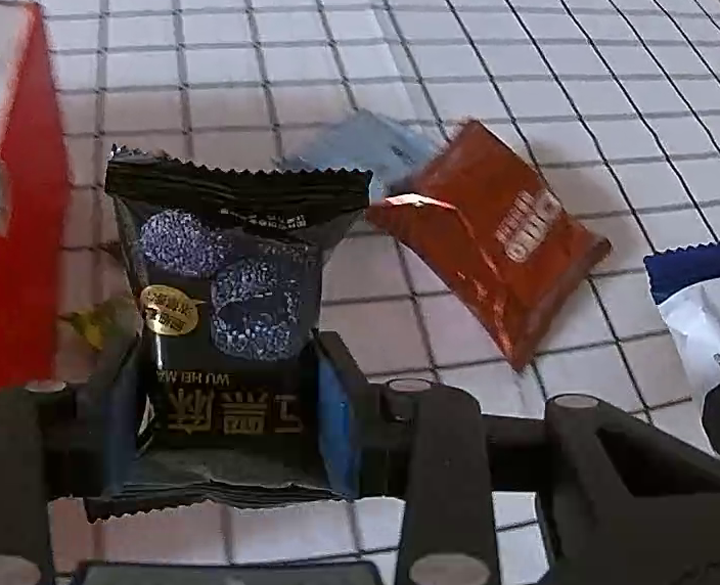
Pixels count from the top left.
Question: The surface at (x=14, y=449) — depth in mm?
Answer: 81 millimetres

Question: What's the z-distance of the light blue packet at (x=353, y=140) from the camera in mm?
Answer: 385 millimetres

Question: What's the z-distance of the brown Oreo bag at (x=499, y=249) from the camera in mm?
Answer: 326 millimetres

